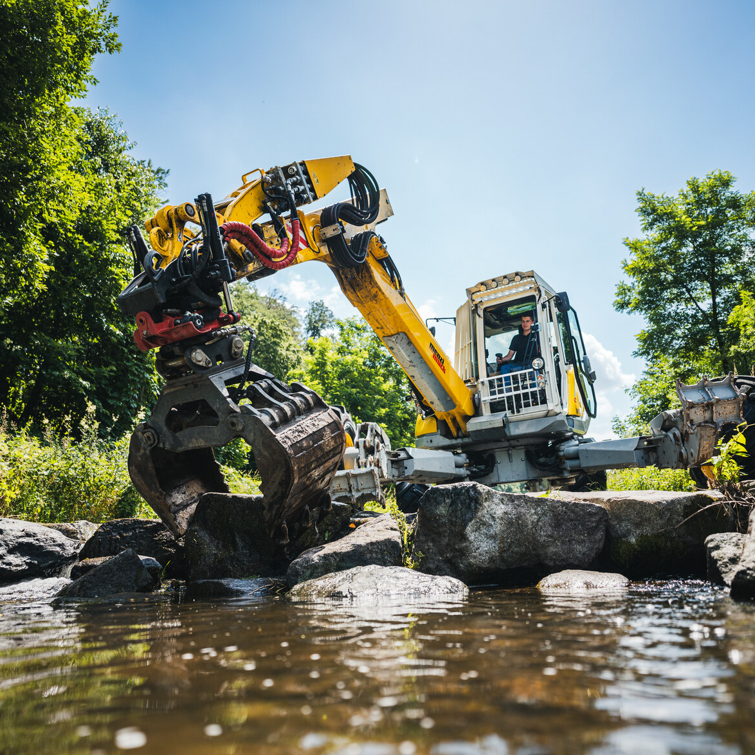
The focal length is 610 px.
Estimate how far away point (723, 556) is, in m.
3.371
